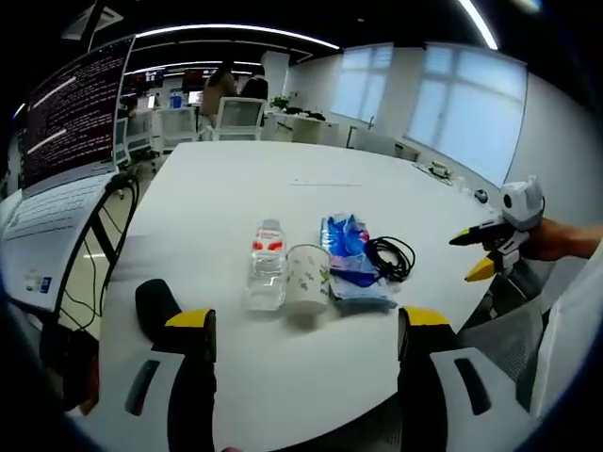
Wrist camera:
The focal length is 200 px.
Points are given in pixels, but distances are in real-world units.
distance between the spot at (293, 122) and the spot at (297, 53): 321.4 cm.
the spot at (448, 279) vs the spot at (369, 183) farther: The spot at (369, 183).
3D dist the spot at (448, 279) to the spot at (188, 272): 51.9 cm.
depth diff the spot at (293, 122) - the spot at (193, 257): 326.1 cm.
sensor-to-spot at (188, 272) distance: 26.4 cm.
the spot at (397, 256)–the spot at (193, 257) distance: 39.6 cm.
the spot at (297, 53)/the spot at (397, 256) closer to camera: The spot at (397, 256).
